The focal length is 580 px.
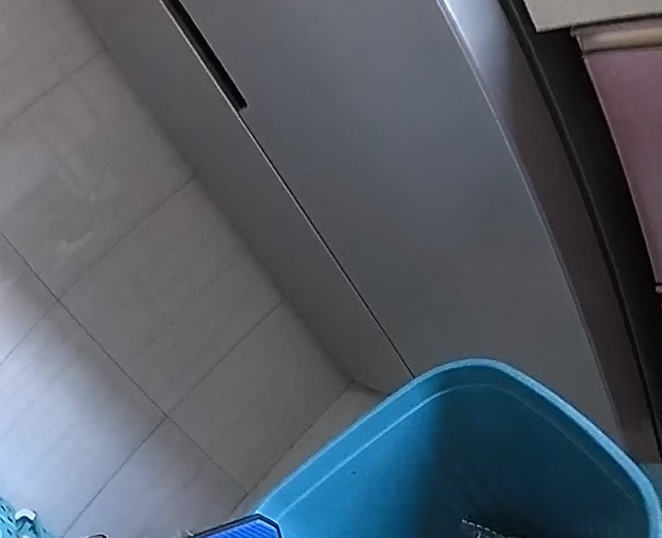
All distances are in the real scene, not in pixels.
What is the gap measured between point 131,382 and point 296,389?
1.467 feet

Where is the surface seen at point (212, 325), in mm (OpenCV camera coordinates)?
(-295, 130, 1402)

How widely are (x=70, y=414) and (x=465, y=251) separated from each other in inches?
39.51

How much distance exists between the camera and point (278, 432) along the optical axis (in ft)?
4.923

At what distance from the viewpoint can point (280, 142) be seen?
2.968 feet

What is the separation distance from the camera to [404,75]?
59.0cm

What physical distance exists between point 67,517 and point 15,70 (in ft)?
3.513

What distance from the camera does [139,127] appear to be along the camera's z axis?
1.270 metres

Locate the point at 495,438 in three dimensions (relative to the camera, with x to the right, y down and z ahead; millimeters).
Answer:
(95, 97, 311)

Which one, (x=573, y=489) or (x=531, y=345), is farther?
(x=531, y=345)

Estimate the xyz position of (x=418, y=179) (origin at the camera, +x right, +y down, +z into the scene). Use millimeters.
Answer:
(102, -112, 697)

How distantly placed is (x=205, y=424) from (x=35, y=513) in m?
0.500

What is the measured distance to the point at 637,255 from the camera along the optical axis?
2.079 feet

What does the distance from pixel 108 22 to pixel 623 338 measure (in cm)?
112.5

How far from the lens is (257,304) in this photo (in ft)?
4.761

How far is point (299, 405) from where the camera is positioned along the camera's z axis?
5.010ft

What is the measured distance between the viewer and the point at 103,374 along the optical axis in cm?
127.9

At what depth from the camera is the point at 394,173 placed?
2.393 feet

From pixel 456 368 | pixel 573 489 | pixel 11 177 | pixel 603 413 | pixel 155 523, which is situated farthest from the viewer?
pixel 155 523

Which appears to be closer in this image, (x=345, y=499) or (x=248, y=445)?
(x=345, y=499)

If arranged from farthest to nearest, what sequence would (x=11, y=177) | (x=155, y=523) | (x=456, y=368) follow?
1. (x=155, y=523)
2. (x=11, y=177)
3. (x=456, y=368)

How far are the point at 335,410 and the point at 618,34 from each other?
126.7cm

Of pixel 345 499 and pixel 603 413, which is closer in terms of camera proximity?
pixel 345 499
